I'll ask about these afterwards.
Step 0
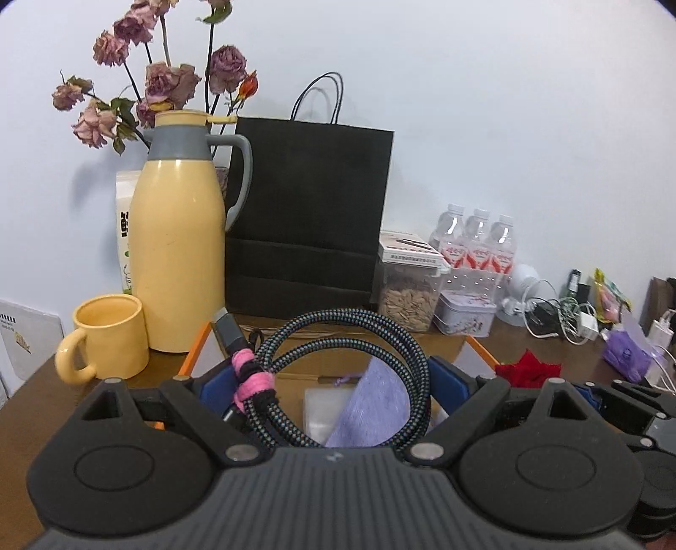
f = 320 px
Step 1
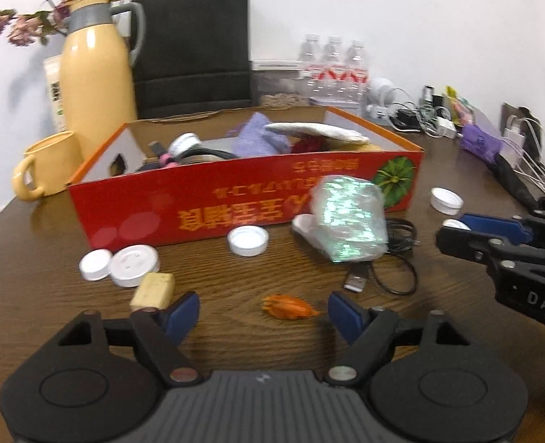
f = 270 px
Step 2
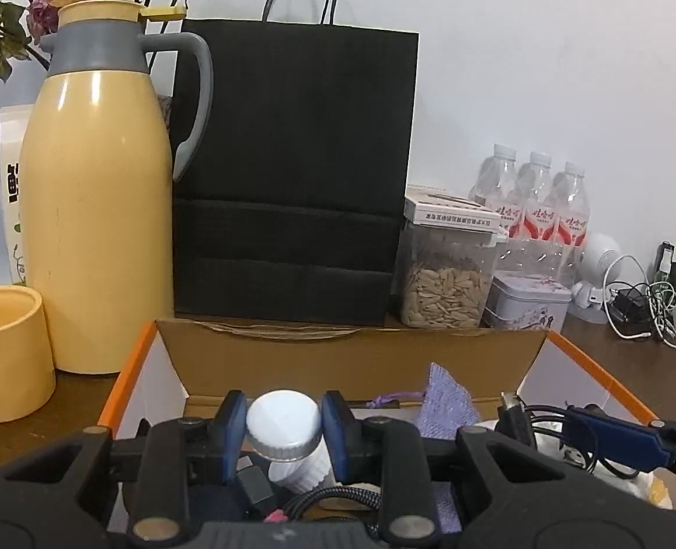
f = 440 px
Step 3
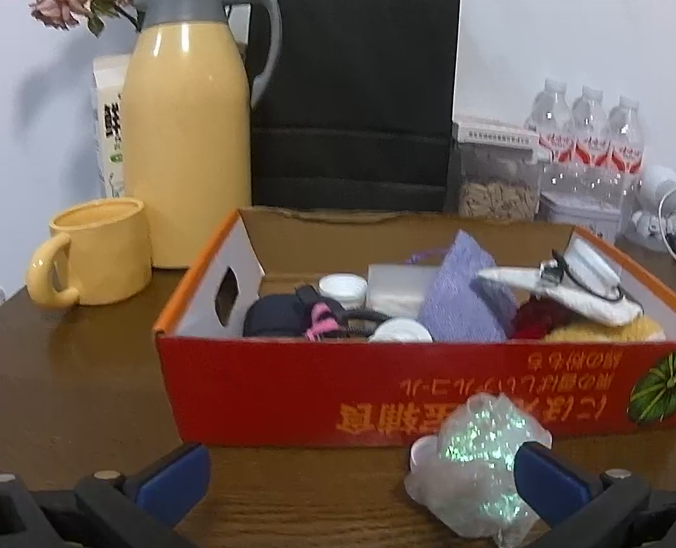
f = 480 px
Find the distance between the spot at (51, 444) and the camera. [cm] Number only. 23.4
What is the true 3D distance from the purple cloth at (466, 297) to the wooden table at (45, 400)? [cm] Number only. 30.0
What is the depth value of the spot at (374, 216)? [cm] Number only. 42.6
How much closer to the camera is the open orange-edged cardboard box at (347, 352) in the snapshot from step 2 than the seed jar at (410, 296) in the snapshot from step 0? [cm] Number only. 20.2
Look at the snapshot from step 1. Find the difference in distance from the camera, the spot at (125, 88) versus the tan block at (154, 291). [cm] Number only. 21.0
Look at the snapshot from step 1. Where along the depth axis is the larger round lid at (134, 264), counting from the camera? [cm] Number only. 18.4
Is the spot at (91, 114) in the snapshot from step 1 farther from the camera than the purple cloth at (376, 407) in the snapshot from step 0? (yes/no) Yes
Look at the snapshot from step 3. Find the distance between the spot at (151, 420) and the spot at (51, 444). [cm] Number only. 6.6
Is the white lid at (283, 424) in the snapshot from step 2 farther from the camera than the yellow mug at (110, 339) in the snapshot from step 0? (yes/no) No
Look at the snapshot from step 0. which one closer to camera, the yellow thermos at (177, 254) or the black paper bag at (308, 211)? yellow thermos
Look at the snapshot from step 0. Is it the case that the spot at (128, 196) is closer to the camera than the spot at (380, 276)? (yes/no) Yes
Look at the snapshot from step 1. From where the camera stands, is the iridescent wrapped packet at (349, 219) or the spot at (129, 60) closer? iridescent wrapped packet at (349, 219)
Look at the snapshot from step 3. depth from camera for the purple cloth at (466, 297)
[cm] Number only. 32.6
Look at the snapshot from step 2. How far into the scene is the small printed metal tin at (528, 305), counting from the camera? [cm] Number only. 49.7
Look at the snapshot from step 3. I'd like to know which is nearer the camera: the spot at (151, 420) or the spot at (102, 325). spot at (151, 420)
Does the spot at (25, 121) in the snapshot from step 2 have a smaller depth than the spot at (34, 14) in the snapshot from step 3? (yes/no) Yes
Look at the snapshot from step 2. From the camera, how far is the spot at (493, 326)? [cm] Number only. 52.2
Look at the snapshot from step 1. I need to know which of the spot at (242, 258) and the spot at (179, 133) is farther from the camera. spot at (179, 133)
